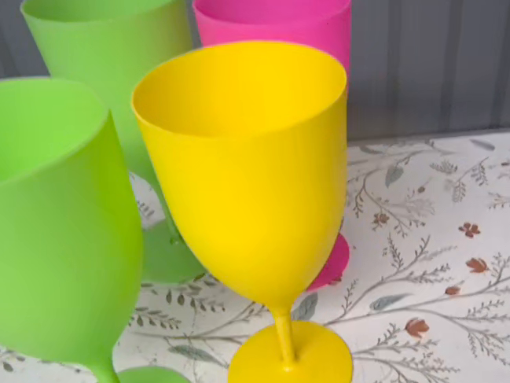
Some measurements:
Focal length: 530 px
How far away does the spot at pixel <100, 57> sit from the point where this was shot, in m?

approx. 0.308 m

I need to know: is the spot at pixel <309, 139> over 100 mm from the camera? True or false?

true

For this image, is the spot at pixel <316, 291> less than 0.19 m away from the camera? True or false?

false

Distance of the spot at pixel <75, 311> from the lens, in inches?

approx. 8.5 in

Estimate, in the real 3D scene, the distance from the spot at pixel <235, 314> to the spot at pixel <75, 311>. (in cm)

approx. 15.5 cm

